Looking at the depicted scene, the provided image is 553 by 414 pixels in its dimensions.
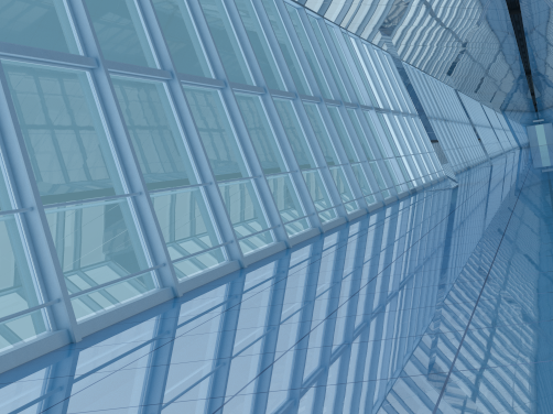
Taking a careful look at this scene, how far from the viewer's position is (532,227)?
36.1 feet

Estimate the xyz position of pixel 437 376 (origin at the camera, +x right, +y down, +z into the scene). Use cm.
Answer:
(73, 71, 466)

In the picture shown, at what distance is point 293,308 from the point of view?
755 cm

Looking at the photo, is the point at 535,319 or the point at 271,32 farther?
the point at 271,32

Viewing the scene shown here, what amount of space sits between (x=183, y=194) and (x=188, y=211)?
56 centimetres

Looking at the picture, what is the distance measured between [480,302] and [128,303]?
3.37 metres

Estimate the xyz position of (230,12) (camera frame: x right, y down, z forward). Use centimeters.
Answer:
(-81, -303, 1552)

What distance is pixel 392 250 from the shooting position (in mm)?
10825

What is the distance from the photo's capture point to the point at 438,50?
30891mm

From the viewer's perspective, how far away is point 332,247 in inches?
490

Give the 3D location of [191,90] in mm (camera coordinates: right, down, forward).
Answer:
(-2730, -3487, 30477)

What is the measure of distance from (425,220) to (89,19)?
22.1 ft

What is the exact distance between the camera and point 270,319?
7187mm

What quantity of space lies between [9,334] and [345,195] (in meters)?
14.3

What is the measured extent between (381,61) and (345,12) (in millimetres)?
3726

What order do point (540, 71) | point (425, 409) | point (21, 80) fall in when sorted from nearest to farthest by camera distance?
1. point (425, 409)
2. point (21, 80)
3. point (540, 71)

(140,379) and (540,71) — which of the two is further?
(540,71)

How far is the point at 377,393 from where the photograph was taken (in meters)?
4.53

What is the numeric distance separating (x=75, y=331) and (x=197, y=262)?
22.2 metres

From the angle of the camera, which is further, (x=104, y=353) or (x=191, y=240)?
(x=191, y=240)

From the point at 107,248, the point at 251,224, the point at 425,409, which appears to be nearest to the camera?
the point at 425,409

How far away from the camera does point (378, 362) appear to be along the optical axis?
516 cm

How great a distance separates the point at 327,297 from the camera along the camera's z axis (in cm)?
785
